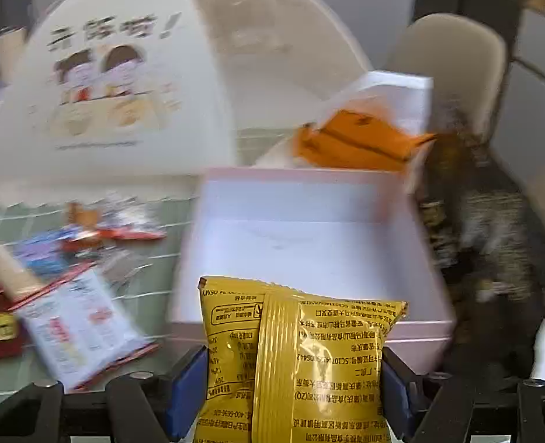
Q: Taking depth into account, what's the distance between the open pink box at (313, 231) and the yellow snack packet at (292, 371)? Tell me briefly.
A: 0.338 m or so.
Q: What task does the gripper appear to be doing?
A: It seems to be putting a yellow packet into the open pink box.
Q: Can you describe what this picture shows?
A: A gripper holds a shiny yellow packet in front of an open pale pink box on a table with a green checked cloth, with assorted packets to the left, an orange package behind and a white cover with cartoon figures at the back.
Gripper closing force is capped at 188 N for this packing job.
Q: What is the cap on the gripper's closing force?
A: The closing force is capped at 188 N.
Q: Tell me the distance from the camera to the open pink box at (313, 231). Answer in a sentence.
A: That's 0.454 m.
